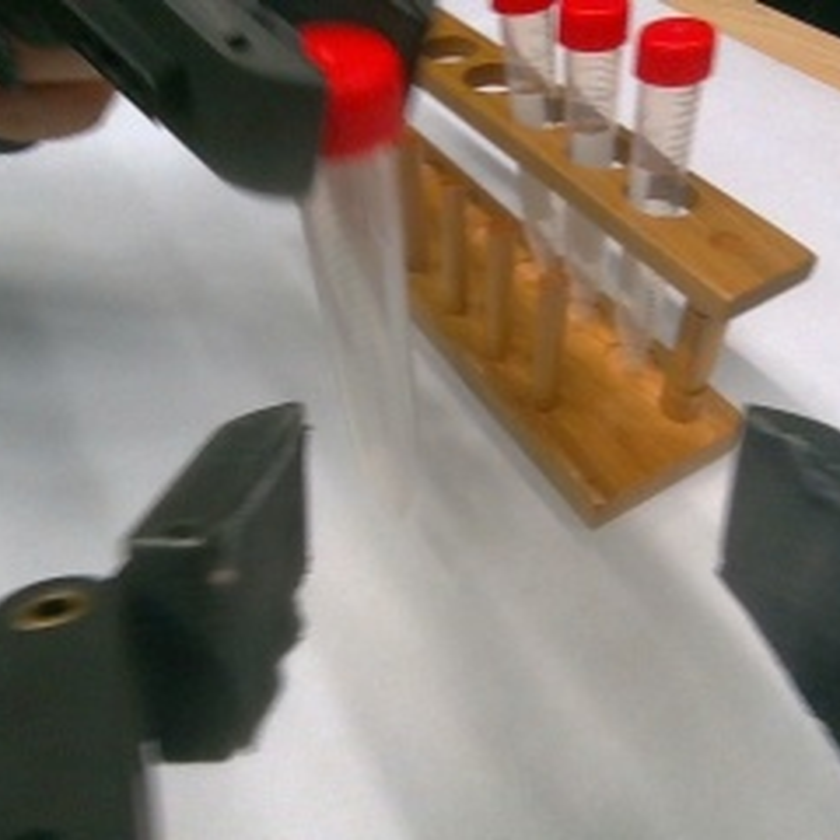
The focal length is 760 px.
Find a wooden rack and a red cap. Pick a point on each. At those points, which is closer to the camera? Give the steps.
Wooden rack: pixel (617, 425), depth ≈ 26.4 cm
Red cap: pixel (677, 40), depth ≈ 19.6 cm
Comparison: 19.6 < 26.4
Answer: red cap
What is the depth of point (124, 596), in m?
0.070
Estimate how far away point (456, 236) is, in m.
0.277
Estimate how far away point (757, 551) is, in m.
0.091
